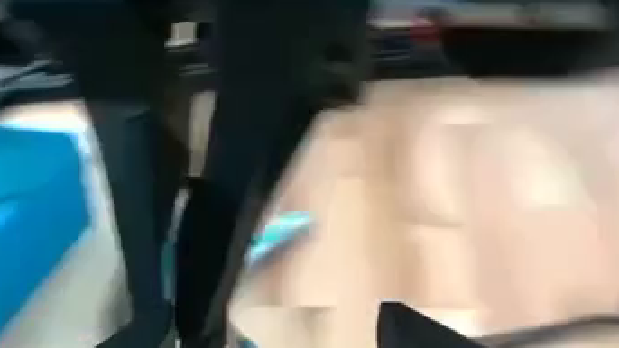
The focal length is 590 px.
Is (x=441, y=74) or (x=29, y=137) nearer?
(x=29, y=137)

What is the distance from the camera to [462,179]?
1.460ft

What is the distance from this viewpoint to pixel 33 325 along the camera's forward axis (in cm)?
35.8

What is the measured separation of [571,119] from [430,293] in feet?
0.71

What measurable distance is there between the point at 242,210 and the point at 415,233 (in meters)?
0.30

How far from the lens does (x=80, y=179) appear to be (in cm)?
41.6

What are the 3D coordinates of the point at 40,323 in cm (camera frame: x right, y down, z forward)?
(-17.7, 9.8, 35.9)

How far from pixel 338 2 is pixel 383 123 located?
406mm

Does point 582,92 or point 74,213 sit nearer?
point 74,213

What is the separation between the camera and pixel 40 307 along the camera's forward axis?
0.37m

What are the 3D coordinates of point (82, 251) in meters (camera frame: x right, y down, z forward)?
(-0.169, 0.057, 0.412)

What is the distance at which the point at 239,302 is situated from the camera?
1.192ft

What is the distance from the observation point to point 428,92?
21.44 inches

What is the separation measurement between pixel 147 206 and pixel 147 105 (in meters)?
0.02

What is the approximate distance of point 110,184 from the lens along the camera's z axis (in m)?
0.12

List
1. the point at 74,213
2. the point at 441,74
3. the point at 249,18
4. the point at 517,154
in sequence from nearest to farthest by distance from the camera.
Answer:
the point at 249,18 → the point at 74,213 → the point at 517,154 → the point at 441,74

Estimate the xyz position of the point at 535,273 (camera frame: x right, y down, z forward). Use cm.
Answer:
(13.3, 6.0, 36.8)

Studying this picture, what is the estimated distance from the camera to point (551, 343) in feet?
1.07

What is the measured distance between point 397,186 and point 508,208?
76mm

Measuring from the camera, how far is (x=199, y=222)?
120 millimetres

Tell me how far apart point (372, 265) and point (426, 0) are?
0.892ft

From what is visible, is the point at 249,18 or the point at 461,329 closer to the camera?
the point at 249,18

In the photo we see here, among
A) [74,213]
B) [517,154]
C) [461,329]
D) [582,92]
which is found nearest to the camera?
[461,329]
